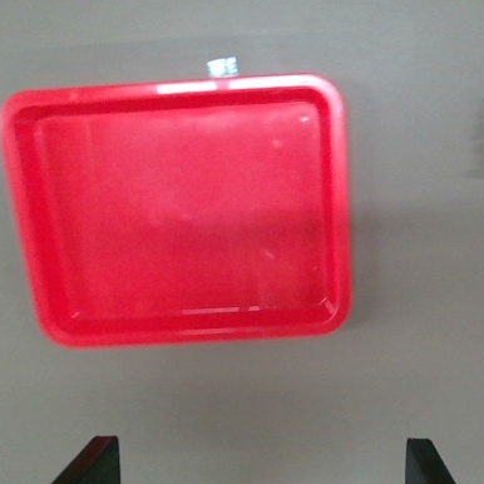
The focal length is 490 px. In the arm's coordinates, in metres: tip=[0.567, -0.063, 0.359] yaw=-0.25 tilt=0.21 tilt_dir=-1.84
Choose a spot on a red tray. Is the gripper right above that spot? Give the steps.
Red tray: pixel (181, 208)
Going straight down, the gripper lands at: (285, 222)
Error right in the picture ~ -0.110 m
Error up in the picture ~ 0.017 m
Picture right, in the arm's axes = (cos(yaw), sin(yaw)) = (cos(-0.25), sin(-0.25)) = (0.969, -0.247)
Picture up, in the arm's axes = (-sin(yaw), cos(yaw)) = (0.247, 0.969)
Move = error right * picture right + error up * picture up = -0.110 * (0.969, -0.247) + 0.017 * (0.247, 0.969) = (-0.102, 0.044) m
Goal = tip + move = (0.567, -0.063) + (-0.102, 0.044) = (0.465, -0.019) m
Distance to move = sqrt((-0.102)**2 + 0.044**2) = 0.111 m
Lined up (within 0.02 m)? 0.111 >= 0.02, so no
